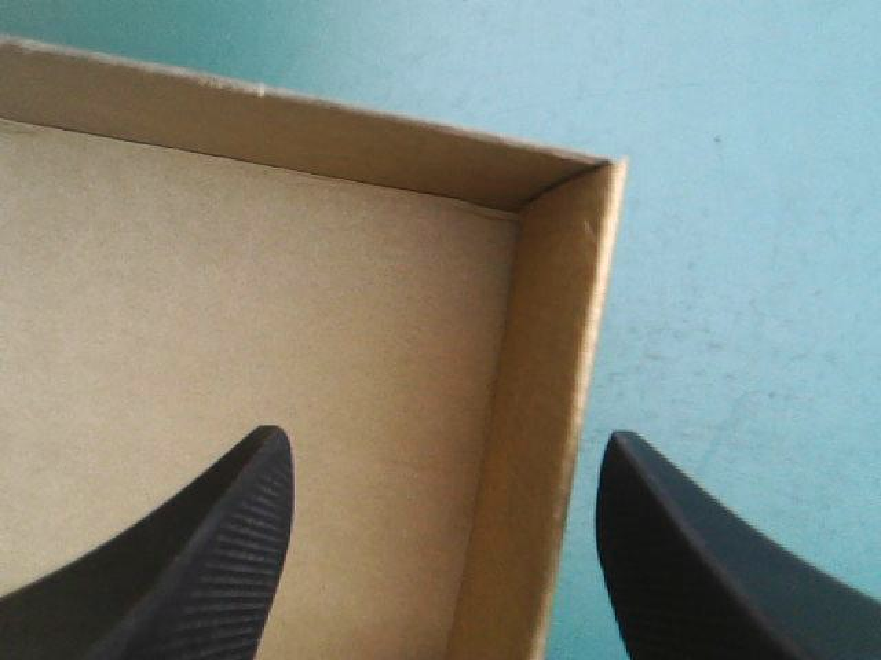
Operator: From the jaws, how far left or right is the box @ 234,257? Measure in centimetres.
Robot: 7.1 left
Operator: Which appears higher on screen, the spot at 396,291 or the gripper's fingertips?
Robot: the spot at 396,291
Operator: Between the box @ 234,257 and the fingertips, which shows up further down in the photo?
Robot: the fingertips
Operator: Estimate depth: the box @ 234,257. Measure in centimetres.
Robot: 23.0
